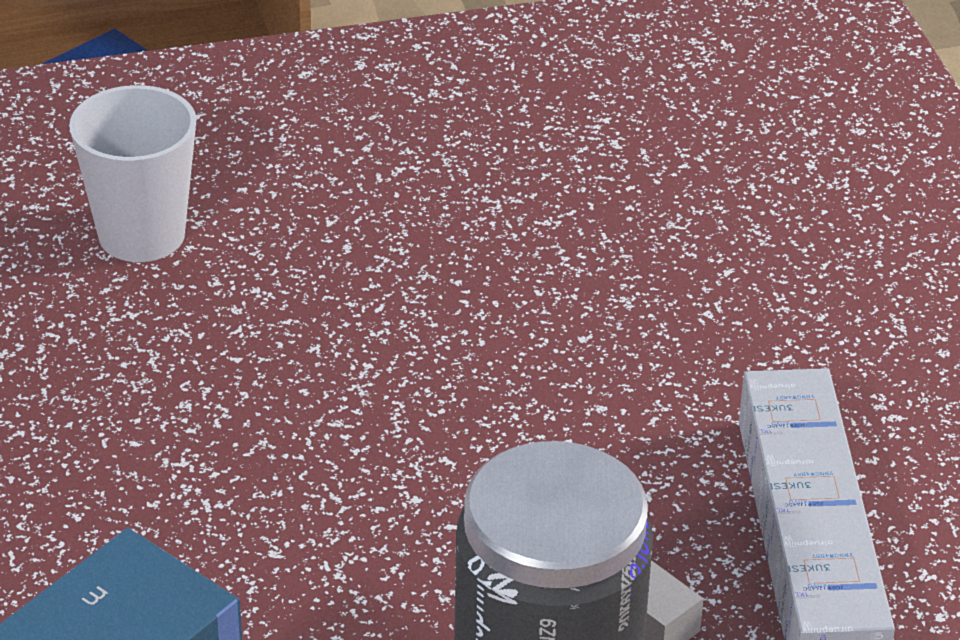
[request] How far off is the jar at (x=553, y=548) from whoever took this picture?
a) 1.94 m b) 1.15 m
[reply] b) 1.15 m
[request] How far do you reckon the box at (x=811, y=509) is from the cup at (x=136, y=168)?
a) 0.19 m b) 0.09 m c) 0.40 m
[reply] c) 0.40 m
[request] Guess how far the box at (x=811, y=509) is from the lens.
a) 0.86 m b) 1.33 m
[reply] b) 1.33 m
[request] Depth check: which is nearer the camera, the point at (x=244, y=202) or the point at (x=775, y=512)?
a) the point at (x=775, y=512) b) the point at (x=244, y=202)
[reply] a) the point at (x=775, y=512)
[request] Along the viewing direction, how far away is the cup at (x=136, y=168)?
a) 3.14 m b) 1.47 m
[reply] b) 1.47 m
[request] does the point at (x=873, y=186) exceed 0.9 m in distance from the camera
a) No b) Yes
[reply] b) Yes
